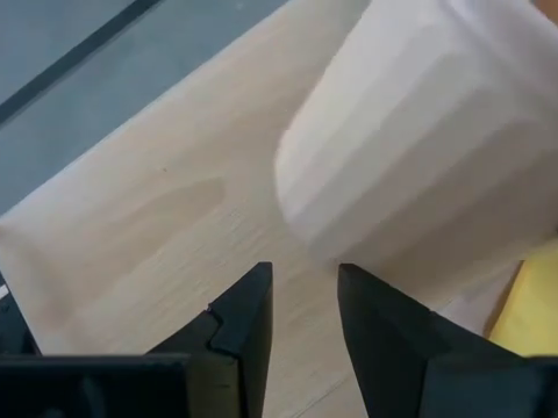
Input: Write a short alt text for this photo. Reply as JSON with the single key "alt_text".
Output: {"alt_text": "Black gripper fingers in front of a pale wooden surface, with a whitish ridged, cup-like object and part of something yellow at the right."}
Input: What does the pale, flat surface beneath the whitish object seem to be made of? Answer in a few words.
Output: Light-coloured wood
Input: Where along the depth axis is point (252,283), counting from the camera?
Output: 89 mm.
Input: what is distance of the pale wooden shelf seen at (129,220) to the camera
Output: 216 mm.
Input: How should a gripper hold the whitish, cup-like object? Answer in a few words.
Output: Gently, by its sides
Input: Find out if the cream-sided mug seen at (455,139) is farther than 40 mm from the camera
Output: Yes.
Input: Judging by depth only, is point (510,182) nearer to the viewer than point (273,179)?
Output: Yes.
